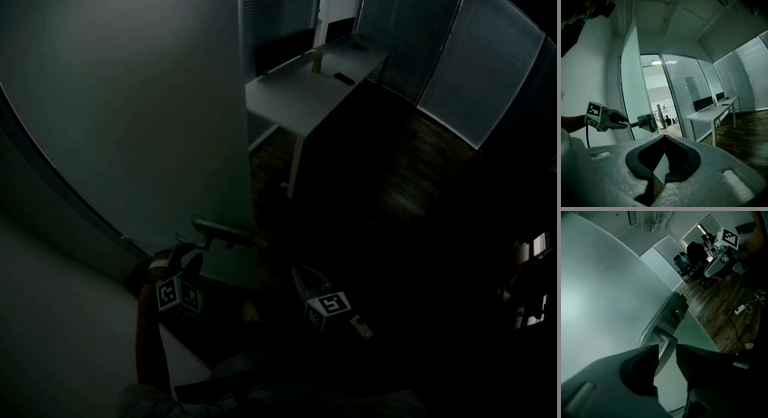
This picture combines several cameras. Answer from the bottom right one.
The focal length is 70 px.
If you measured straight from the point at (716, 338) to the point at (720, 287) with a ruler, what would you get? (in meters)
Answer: 1.23 m
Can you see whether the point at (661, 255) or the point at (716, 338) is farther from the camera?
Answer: The point at (661, 255)
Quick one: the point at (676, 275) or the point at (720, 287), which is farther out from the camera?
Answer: The point at (676, 275)
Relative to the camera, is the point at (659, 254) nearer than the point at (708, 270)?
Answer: No
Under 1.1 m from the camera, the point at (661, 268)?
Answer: No
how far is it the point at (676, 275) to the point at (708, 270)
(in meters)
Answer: 3.34 m
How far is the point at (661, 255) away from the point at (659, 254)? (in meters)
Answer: 0.12 m
